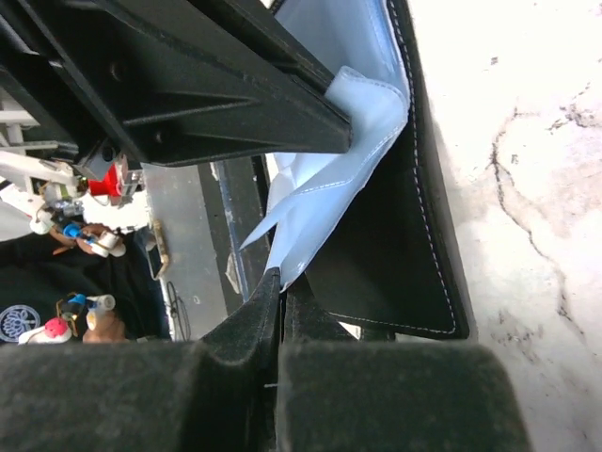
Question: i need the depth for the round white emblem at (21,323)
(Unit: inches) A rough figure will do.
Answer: Roughly 34 inches.

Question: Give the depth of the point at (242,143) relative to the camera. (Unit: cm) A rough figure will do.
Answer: Looks like 14 centimeters.

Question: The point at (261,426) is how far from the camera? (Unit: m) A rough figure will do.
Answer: Looks like 0.06 meters.

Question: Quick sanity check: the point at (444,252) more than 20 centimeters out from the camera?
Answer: no

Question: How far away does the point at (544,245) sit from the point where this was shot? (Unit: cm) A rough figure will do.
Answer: Depth: 10 centimeters.

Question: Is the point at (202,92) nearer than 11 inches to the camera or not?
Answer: yes

